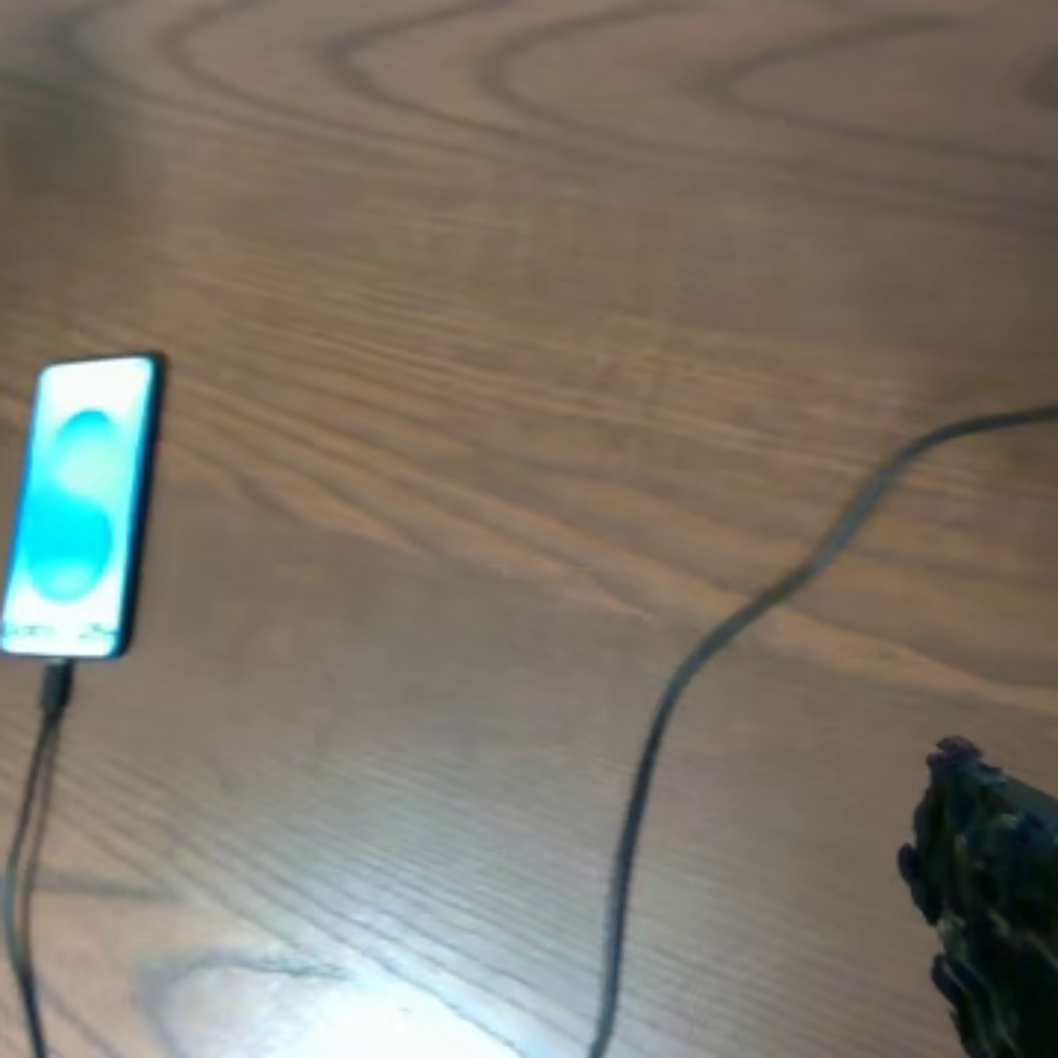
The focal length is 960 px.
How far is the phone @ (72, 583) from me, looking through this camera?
Approx. 47.6 cm.
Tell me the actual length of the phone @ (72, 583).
Approx. 15.5 cm.
